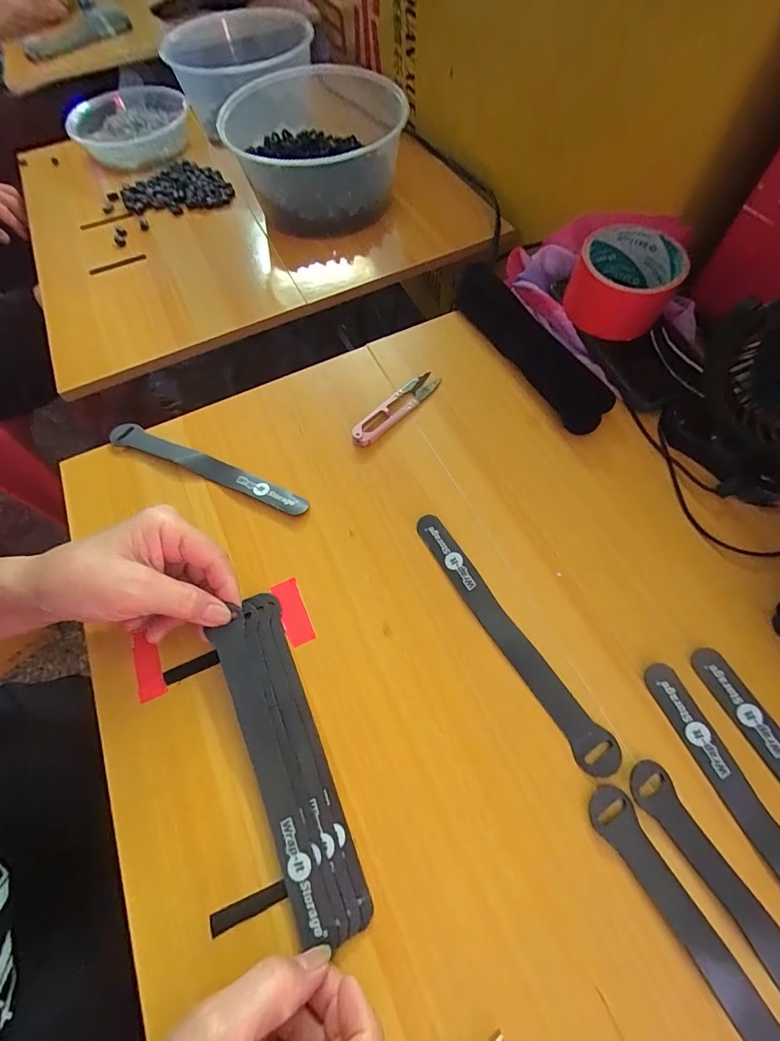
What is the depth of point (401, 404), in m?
0.37
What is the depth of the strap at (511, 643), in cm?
28.9
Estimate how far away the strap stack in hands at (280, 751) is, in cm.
26.6
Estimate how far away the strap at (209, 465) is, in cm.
36.2
